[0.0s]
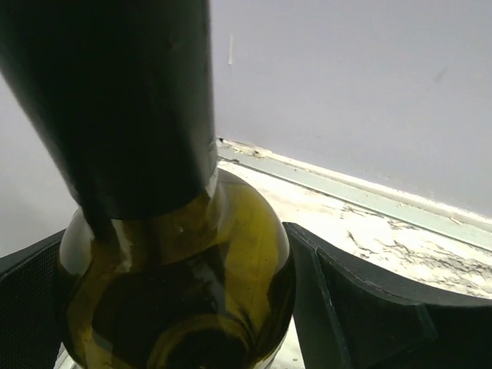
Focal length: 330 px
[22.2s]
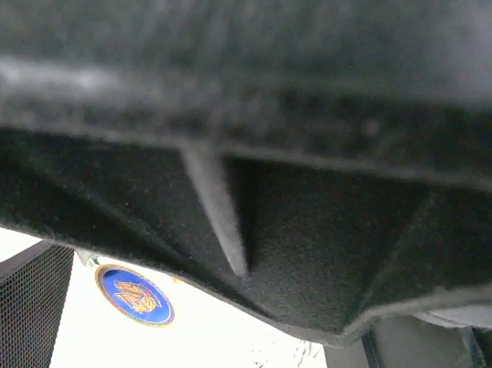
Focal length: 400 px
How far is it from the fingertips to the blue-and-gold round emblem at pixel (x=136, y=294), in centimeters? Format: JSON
{"result_cm": 13.8}
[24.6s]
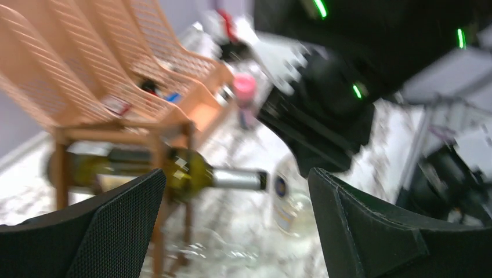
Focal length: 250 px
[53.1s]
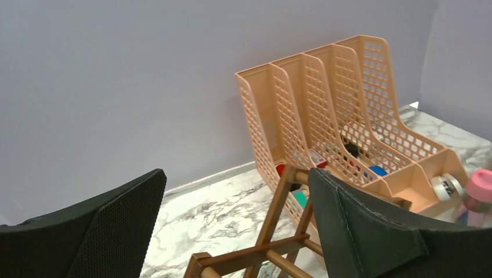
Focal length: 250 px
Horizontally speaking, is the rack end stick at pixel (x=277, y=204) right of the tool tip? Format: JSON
{"result": true}
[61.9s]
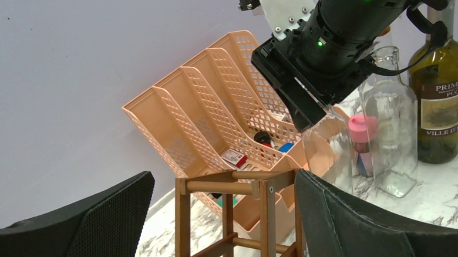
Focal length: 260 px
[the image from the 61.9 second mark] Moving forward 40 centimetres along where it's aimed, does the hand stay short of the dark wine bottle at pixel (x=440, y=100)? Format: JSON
{"result": false}
